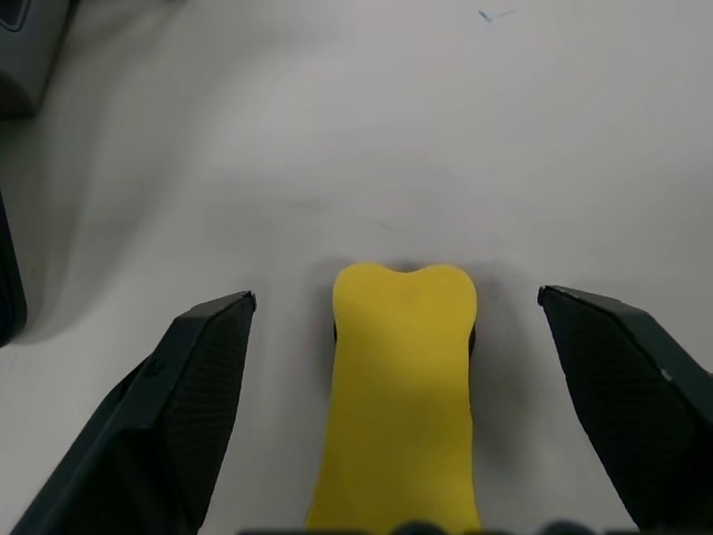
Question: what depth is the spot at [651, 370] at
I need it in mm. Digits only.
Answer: 66

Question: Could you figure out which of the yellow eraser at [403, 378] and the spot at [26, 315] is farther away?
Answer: spot at [26, 315]

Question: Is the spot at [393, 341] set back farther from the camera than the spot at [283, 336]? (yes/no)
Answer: No

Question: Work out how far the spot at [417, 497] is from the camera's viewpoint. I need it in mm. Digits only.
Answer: 91

